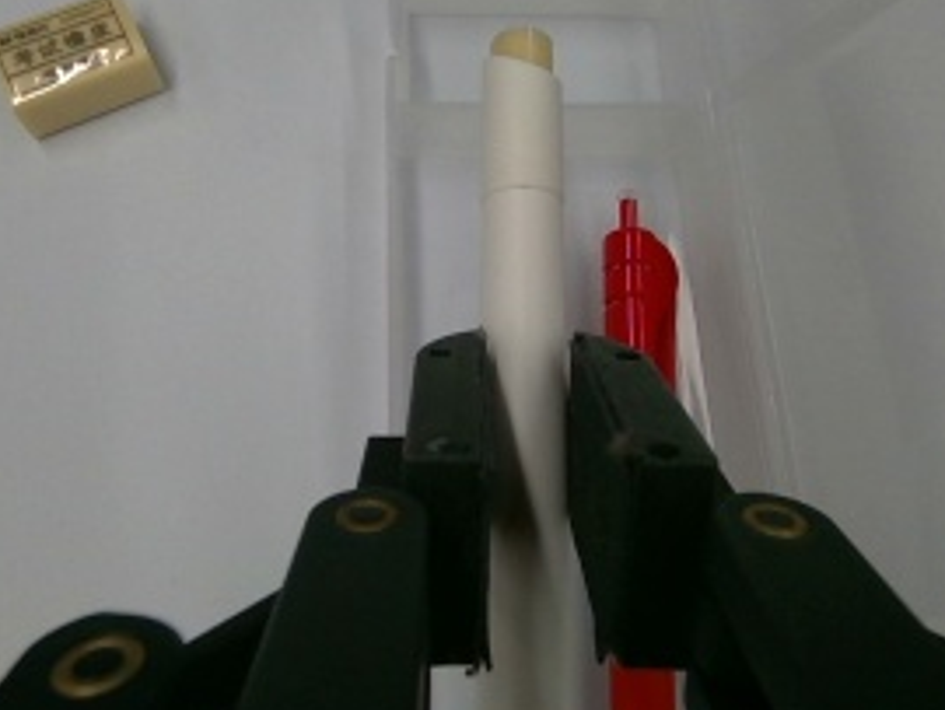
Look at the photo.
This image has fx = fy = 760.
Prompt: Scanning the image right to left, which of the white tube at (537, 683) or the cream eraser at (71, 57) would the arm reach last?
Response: The cream eraser.

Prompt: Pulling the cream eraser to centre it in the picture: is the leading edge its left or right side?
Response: Right.

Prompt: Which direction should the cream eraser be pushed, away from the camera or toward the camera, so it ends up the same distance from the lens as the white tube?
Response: Toward the camera.

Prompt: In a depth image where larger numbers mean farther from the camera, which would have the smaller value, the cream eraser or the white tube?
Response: The white tube.

